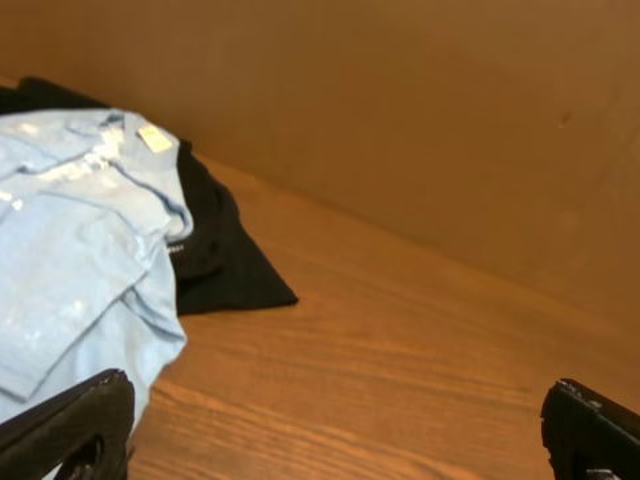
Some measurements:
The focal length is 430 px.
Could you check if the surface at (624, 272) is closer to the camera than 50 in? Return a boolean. True
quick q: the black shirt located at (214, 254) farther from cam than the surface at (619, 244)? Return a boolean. False
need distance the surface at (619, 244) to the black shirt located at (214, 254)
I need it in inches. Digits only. 23.2
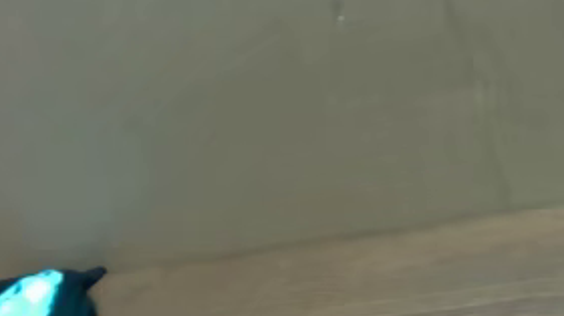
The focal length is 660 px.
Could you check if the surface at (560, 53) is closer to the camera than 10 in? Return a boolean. False
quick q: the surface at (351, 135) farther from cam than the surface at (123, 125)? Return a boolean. False
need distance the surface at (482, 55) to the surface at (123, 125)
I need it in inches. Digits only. 16.1
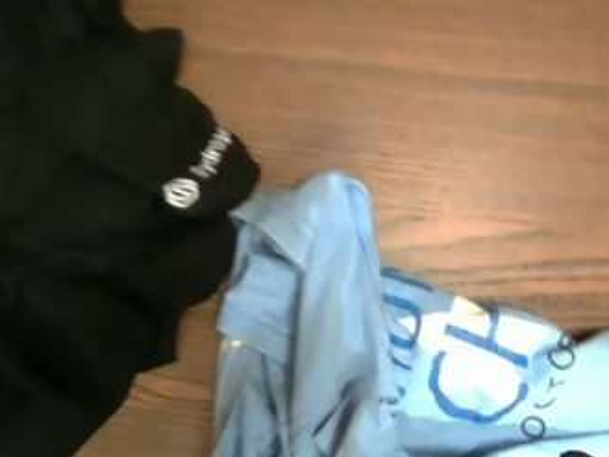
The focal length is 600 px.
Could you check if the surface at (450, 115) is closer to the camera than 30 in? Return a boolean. True
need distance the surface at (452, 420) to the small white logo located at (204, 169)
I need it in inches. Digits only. 8.5
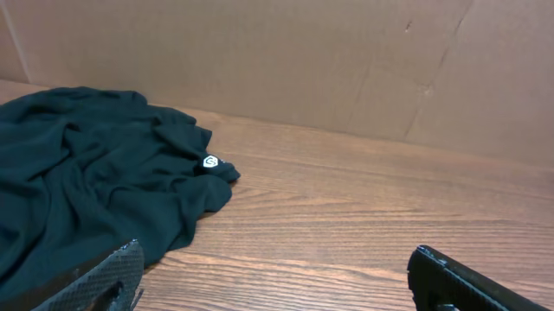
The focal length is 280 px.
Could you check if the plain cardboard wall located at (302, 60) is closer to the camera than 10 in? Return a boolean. False
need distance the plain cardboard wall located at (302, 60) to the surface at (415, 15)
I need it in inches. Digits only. 8.7
